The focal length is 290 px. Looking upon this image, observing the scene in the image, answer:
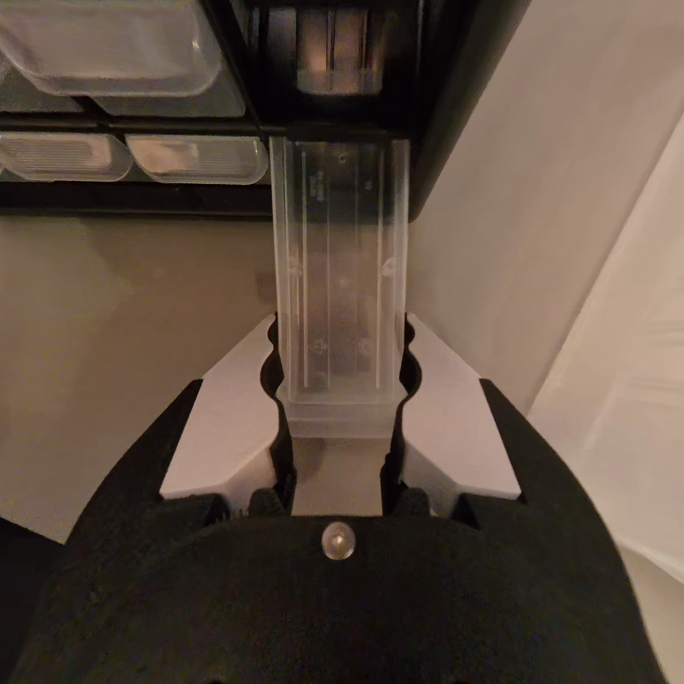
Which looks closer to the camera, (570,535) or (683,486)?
(570,535)

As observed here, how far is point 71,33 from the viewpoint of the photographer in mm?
71

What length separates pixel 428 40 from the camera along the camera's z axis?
0.302 ft

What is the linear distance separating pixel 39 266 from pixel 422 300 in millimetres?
239

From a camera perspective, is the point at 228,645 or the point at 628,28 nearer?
the point at 228,645

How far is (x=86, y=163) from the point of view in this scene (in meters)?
0.124

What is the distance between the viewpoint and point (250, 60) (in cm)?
9.1

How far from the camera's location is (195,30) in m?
0.073

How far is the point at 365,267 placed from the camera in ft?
0.433

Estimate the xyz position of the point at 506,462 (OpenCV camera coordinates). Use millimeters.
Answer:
(38, 28, 67)

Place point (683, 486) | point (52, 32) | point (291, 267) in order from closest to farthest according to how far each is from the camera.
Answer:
point (52, 32) < point (291, 267) < point (683, 486)

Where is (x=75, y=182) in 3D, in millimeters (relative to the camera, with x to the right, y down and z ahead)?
(-145, -87, 156)

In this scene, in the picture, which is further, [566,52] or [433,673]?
[566,52]

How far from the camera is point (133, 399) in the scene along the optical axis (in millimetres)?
177

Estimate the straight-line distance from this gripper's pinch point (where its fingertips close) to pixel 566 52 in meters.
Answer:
0.206

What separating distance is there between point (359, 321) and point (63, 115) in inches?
5.42

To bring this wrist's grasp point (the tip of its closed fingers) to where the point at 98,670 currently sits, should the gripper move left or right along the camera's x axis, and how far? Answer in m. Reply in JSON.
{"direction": "left", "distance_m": 0.032}

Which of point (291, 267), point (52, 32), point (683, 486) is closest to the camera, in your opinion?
point (52, 32)

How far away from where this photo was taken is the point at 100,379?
178mm

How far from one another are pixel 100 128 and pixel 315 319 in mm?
111

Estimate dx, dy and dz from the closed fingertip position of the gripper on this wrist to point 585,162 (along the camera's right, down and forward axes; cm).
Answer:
(14.4, -9.2, 1.7)

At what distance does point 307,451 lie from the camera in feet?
0.570

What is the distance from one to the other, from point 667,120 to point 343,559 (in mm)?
280

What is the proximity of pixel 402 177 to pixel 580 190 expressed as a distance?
0.423ft

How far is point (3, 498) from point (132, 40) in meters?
0.258

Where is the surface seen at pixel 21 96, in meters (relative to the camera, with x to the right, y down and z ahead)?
(-0.110, -0.084, 0.098)

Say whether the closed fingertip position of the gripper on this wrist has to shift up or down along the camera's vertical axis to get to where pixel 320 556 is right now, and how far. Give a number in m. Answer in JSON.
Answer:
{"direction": "down", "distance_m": 0.050}
